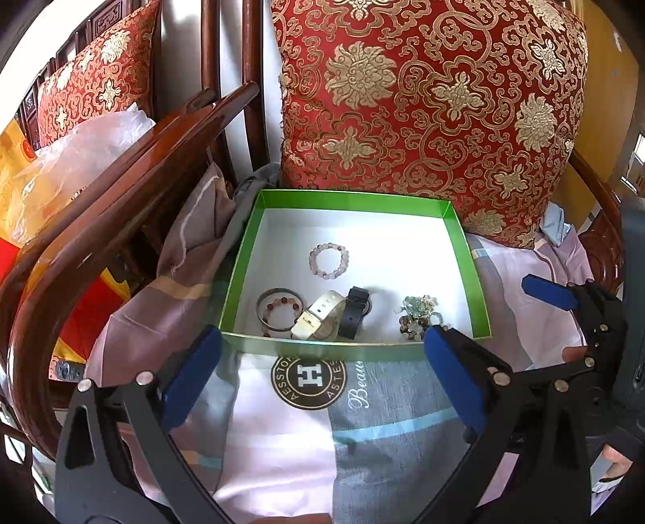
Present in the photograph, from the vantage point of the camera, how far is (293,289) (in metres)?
0.319

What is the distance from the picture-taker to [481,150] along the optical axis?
0.235m

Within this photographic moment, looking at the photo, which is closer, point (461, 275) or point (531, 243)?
point (461, 275)

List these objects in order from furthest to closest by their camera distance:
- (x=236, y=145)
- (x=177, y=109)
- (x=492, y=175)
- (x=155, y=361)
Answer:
(x=236, y=145) > (x=177, y=109) > (x=492, y=175) > (x=155, y=361)

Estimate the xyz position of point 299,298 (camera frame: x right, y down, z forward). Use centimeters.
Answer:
(-2.9, 5.3, 30.9)

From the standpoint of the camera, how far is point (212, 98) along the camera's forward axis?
362 millimetres

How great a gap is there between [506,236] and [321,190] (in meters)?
0.318

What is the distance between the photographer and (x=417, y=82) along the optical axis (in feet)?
0.633

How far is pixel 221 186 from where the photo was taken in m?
0.272

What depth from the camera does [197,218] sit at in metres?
0.225

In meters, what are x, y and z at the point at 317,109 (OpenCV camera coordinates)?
(-0.006, -0.170, 0.251)

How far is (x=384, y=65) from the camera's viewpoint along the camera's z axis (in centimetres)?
18.8

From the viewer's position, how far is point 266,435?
20.7 centimetres

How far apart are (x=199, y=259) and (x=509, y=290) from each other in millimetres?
428

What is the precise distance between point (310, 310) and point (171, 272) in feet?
0.464

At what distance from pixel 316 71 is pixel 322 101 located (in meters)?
0.037

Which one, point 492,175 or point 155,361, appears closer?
point 155,361

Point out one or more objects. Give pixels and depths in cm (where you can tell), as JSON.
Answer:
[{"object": "plastic bag", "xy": [81, 145]}, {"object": "green-walled box", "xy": [464, 246], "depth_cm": 28.1}, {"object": "white watch", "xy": [317, 319], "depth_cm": 23.5}, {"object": "pink bead bracelet", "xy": [329, 261]}, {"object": "red-bead bracelet", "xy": [279, 308]}, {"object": "black watch", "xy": [354, 311], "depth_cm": 23.7}]
